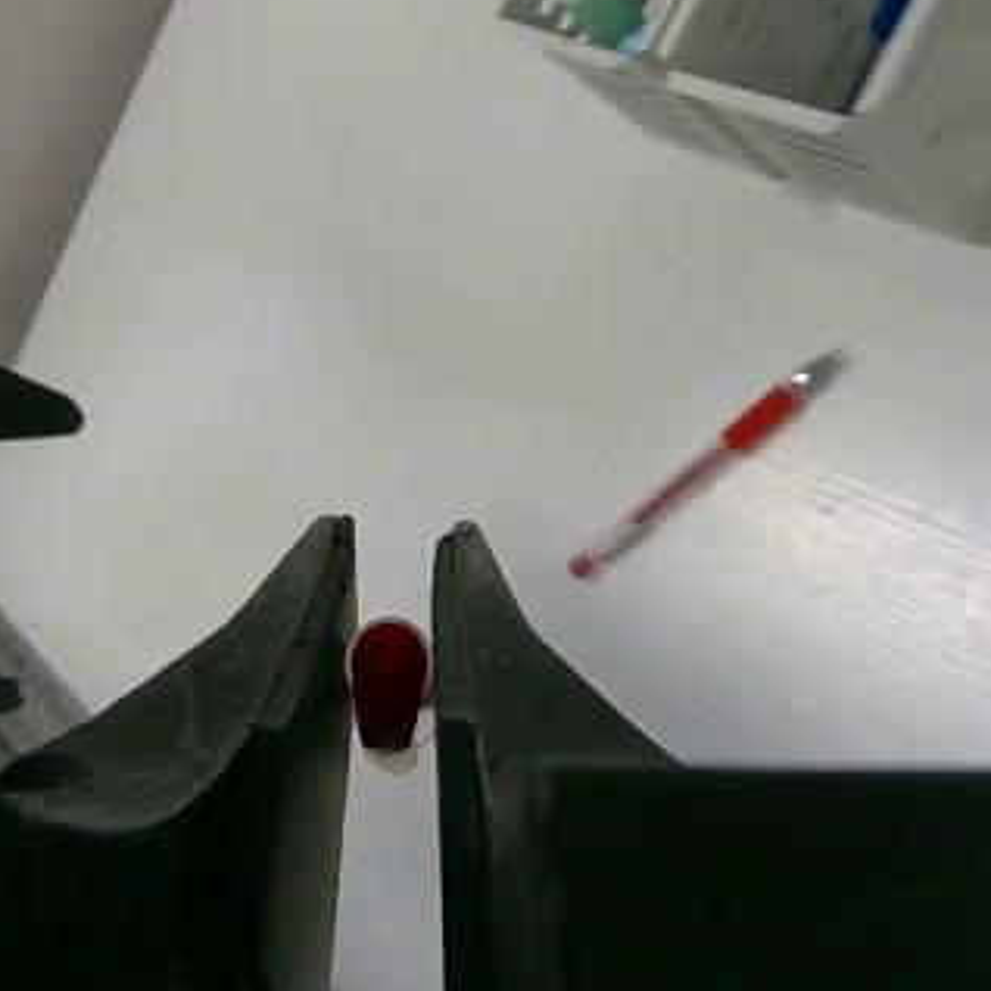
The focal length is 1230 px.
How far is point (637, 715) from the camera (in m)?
0.465
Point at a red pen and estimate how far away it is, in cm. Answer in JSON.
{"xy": [752, 428], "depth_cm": 46.1}
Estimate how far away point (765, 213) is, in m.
0.488
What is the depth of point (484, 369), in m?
0.566
